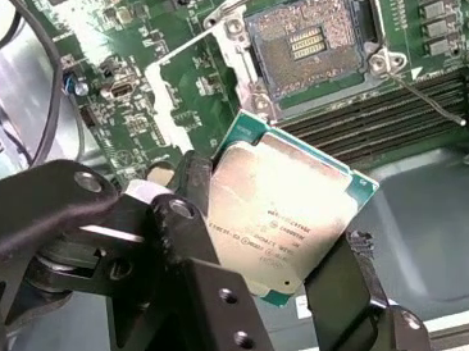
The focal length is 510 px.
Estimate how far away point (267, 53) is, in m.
0.287
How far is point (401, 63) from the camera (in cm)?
29.2
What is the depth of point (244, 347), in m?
0.082
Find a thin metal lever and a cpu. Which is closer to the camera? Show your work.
Thin metal lever: pixel (432, 101), depth ≈ 30.3 cm
Cpu: pixel (271, 226), depth ≈ 14.8 cm
Comparison: 14.8 < 30.3
Closer: cpu
